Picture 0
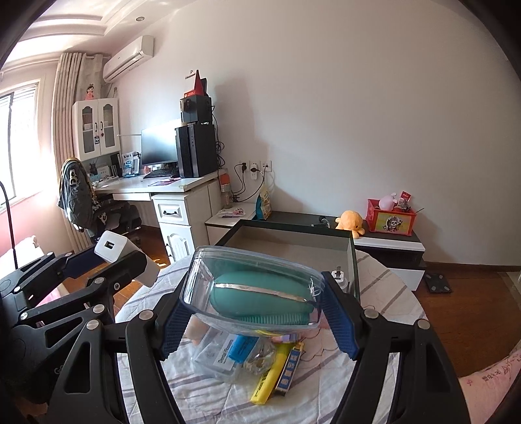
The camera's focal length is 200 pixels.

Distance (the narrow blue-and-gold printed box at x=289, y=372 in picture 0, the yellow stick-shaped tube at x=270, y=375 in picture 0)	24 millimetres
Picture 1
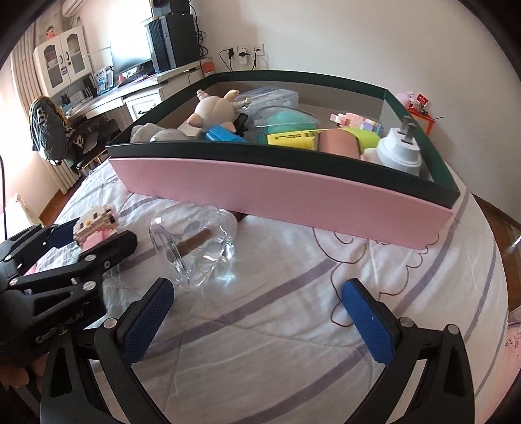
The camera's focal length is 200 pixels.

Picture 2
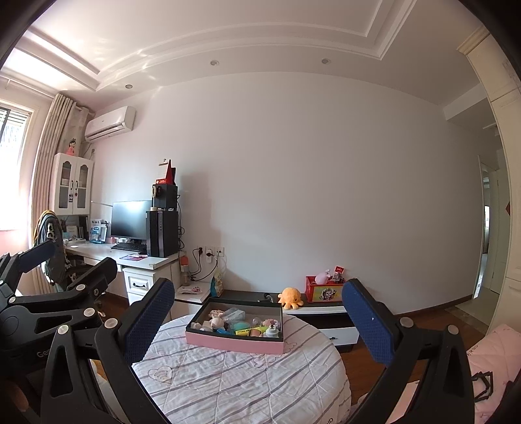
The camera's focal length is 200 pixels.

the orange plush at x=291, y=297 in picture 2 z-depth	1391 millimetres
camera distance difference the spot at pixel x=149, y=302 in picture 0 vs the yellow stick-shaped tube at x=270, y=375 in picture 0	127 millimetres
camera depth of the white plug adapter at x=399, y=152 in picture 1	107 millimetres
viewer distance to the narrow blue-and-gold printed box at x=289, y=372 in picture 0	191 millimetres
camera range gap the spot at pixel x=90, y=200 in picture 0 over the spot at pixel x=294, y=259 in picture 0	777 millimetres
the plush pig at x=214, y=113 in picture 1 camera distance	163 millimetres
